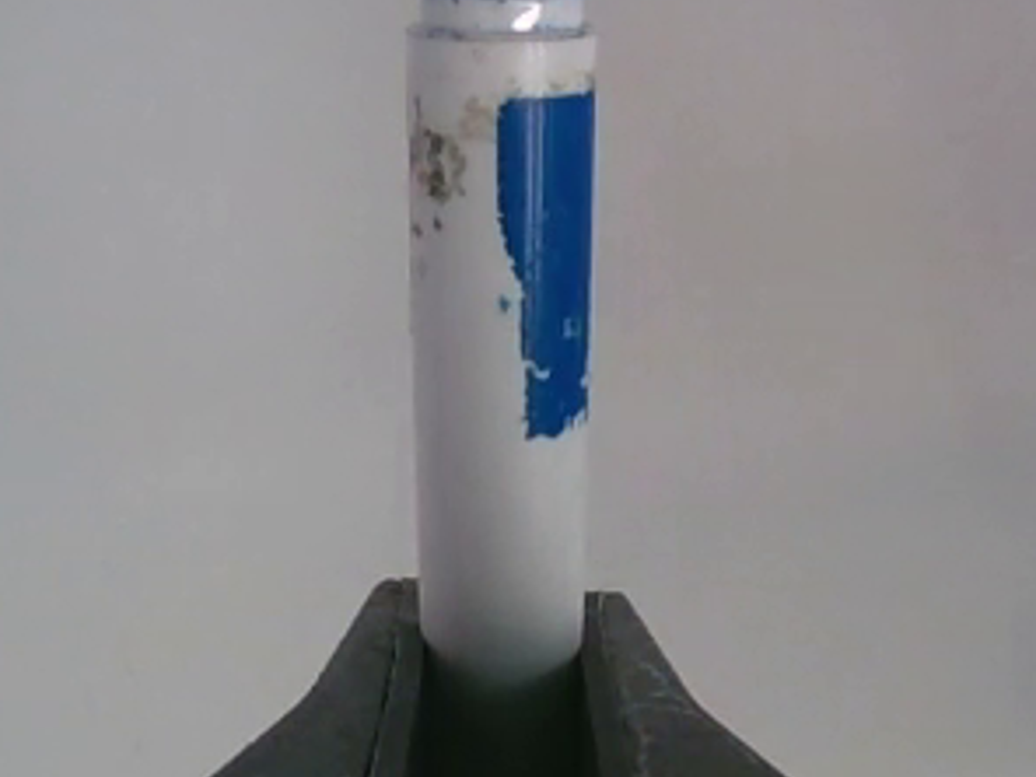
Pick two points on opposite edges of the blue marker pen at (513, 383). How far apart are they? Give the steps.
Actual size ≈ 1.4 cm
Endpoints: (414, 383), (586, 383)
Size in the image = 586 - 414 = 172 px
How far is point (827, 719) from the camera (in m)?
0.408
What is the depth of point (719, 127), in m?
0.458
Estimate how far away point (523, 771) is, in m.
0.123
